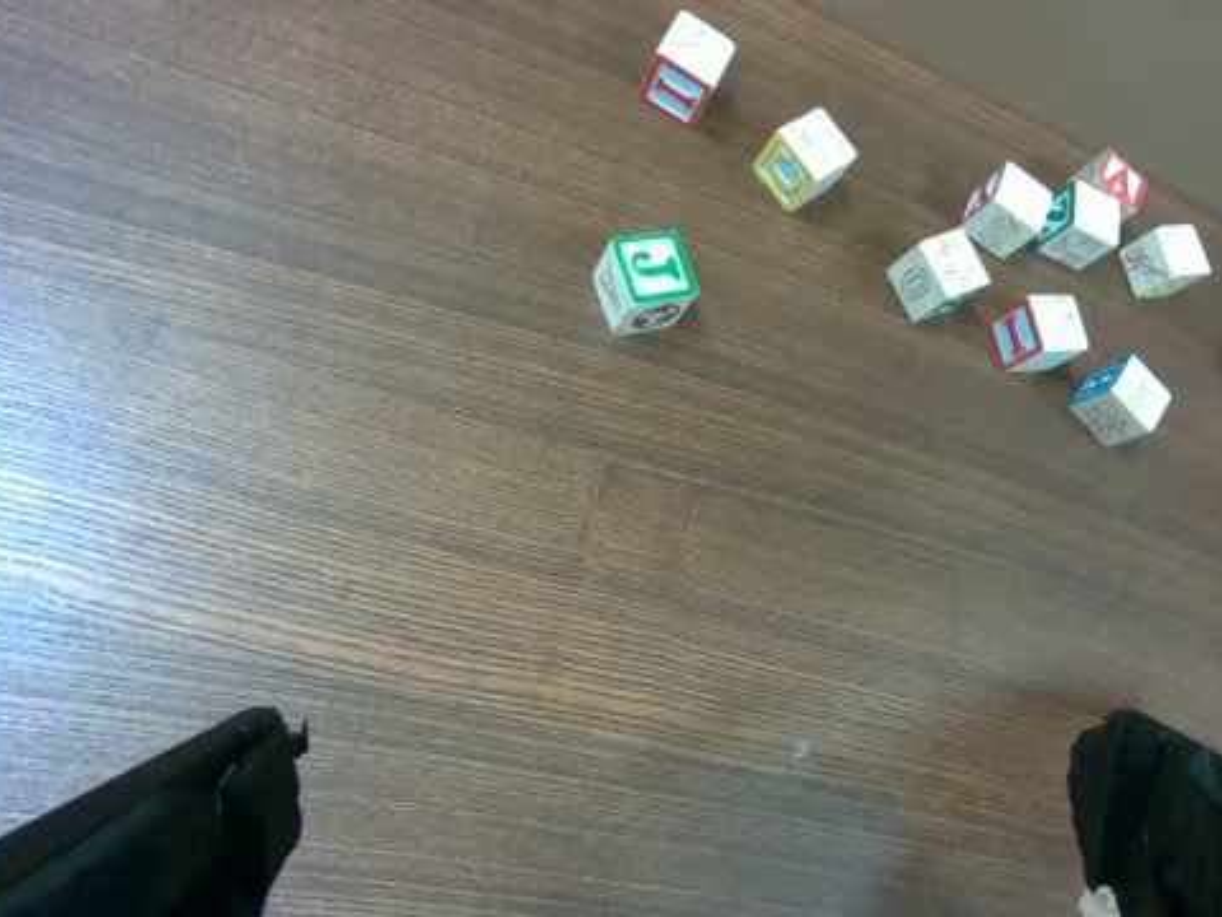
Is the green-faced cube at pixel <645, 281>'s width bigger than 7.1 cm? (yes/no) No.
